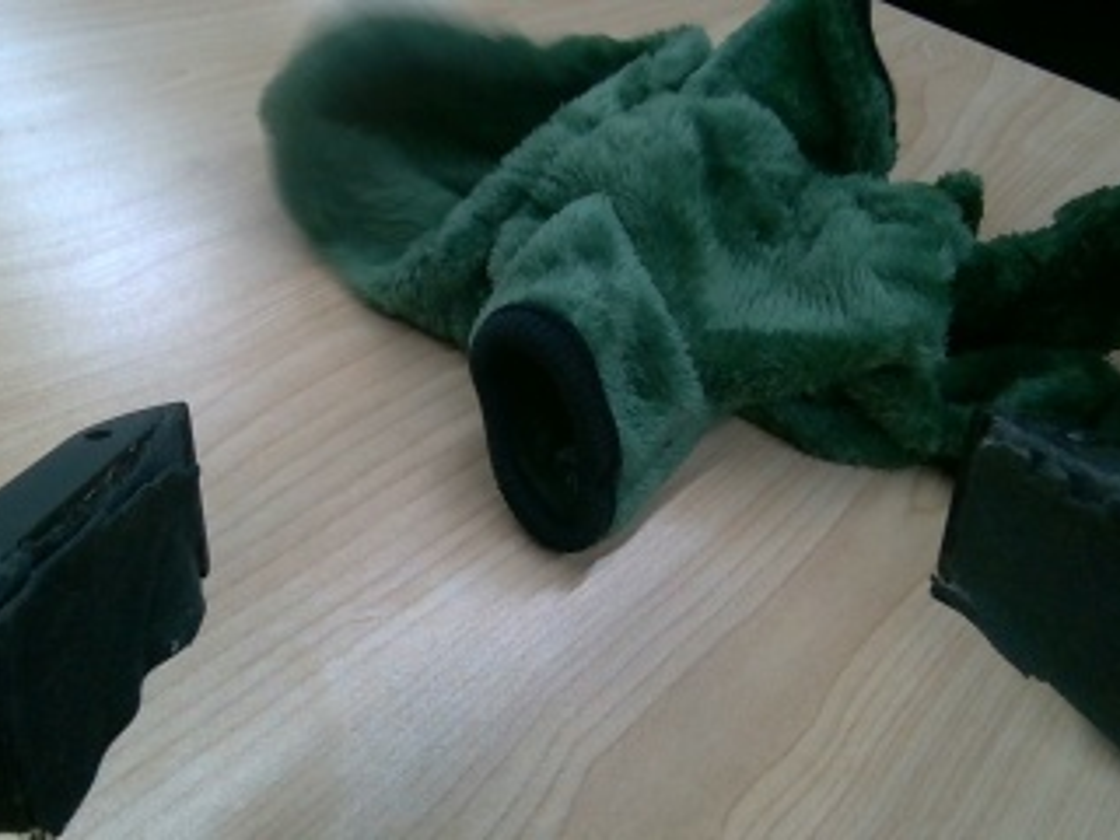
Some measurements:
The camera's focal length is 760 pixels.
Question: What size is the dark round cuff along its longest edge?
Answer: Estimated 5.4cm.

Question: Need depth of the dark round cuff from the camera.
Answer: Somewhere near 16.9cm.

